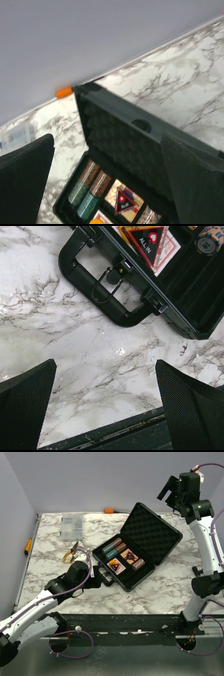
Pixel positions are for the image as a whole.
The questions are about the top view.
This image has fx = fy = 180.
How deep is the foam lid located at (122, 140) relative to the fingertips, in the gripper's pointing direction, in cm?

12.5 centimetres

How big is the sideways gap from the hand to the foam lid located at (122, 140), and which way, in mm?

24 millimetres to the right

